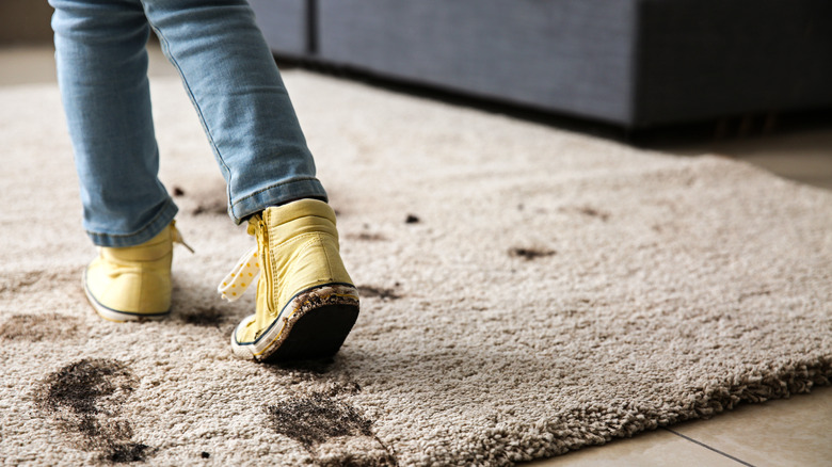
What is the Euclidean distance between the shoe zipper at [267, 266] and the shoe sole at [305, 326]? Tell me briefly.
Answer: ~6.3 cm
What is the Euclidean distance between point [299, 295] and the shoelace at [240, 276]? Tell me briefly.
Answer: ~9.7 cm
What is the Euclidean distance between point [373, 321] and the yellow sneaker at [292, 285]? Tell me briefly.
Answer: ~19.0 cm
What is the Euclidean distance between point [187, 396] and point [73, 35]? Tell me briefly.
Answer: ~34.4 cm
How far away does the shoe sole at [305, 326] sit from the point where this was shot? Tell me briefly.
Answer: Roughly 105.5 cm from the viewpoint.
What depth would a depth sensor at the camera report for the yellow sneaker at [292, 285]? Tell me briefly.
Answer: I'd say 104.5 cm.
